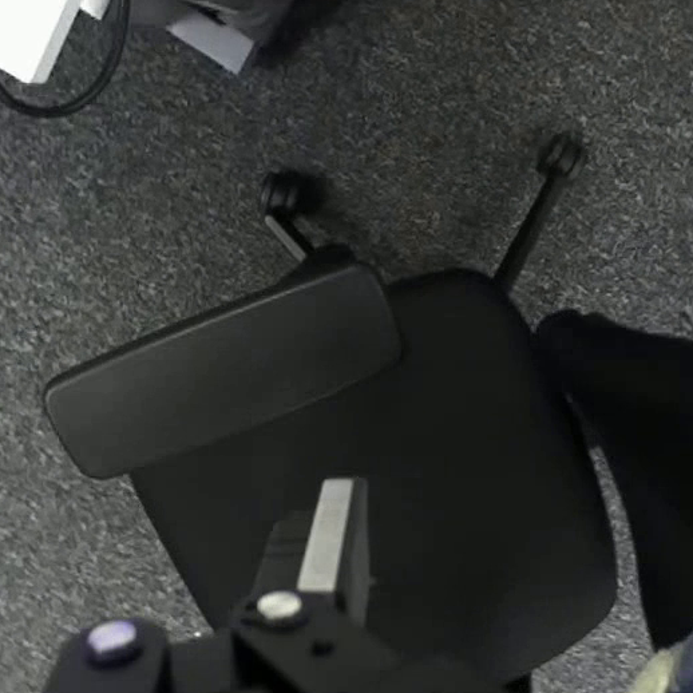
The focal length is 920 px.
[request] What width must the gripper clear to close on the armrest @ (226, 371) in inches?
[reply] 3.1
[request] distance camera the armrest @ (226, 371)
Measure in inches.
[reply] 23.4
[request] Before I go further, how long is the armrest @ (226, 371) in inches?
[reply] 9.3
